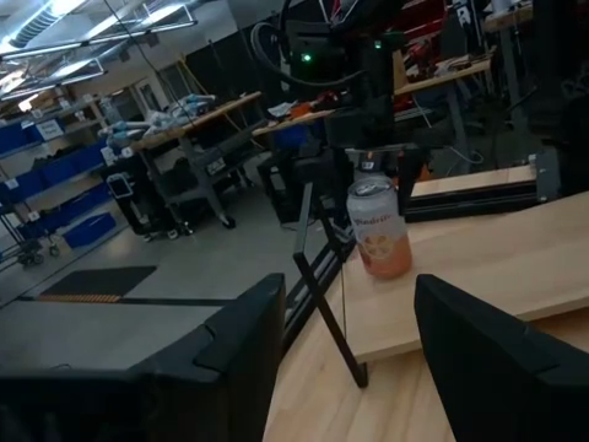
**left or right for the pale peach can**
For alignment with the pale peach can, the direction of travel is right.

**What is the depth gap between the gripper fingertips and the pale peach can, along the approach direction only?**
Along where the gripper points, the separation between its tips and the pale peach can is 347 mm.

